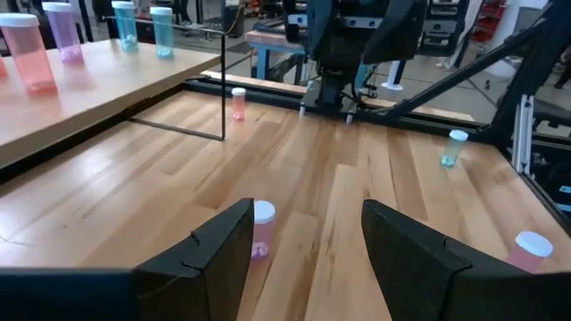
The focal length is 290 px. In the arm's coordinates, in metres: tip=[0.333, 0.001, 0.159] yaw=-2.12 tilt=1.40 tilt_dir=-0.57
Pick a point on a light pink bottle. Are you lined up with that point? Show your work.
Light pink bottle: pixel (532, 249)
Where the gripper would land if lowered straight down: below the picture
Offset right in the picture: about 0.231 m
Offset up in the picture: about 0.109 m
Picture right, in the arm's axes = (cos(yaw), sin(yaw)) = (cos(-2.12), sin(-2.12)) = (-0.522, -0.853)
Picture up, in the arm's axes = (-sin(yaw), cos(yaw)) = (0.853, -0.522)
Move = offset right * picture right + offset up * picture up = 0.231 * (-0.522, -0.853) + 0.109 * (0.853, -0.522) = (-0.028, -0.254) m
New position = tip + move = (0.333, 0.001) + (-0.028, -0.254) = (0.305, -0.253) m
Length of the move = sqrt((-0.028)^2 + (-0.254)^2) = 0.256 m
Lined up (within 0.02 m)? 0.256 >= 0.02, so no
